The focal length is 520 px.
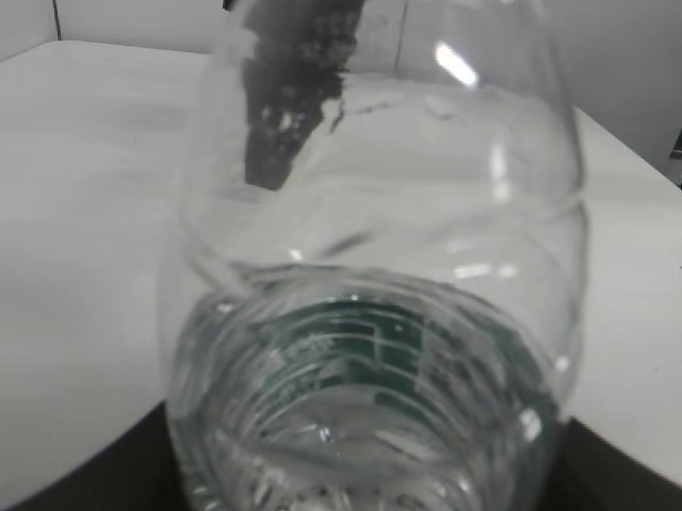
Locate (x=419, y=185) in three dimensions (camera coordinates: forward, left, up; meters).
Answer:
(0.395, -0.059, 0.040)

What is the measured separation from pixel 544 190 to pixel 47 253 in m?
0.34

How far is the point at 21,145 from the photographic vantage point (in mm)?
379

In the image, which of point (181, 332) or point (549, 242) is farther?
point (549, 242)

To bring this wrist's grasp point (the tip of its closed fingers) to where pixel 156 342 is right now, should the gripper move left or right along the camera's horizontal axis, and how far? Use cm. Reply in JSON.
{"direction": "left", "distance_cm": 8.1}

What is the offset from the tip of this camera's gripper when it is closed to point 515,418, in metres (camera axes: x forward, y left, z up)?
(-0.028, -0.028, 0.004)

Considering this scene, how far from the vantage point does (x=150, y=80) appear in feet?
1.80

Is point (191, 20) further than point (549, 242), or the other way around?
point (191, 20)

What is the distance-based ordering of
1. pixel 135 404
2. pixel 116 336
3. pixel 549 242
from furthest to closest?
pixel 549 242 → pixel 116 336 → pixel 135 404

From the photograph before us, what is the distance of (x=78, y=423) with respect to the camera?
0.18 m

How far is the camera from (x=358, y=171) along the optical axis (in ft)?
1.33

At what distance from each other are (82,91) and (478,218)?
385mm

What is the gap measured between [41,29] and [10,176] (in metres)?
0.37

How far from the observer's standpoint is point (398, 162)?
430mm

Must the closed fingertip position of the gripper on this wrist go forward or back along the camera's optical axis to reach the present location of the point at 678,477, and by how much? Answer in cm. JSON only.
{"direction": "forward", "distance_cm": 6.2}

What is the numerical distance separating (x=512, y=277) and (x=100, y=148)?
30.3 centimetres

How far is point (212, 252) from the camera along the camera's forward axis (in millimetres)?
288

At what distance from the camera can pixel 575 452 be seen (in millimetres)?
79

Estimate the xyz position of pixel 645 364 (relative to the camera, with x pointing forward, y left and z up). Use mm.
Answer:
(235, -135, -56)

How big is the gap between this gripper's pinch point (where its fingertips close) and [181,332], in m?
0.13

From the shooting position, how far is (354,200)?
14.38 inches

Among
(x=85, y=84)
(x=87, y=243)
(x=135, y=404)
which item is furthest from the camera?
(x=85, y=84)

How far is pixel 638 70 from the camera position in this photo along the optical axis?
63.3 cm

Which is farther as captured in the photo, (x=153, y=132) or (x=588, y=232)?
(x=153, y=132)

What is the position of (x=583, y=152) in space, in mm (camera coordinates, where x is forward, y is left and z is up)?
(482, -221, 78)

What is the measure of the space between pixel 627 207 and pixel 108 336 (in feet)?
1.15

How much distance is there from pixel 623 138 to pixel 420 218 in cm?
46.5
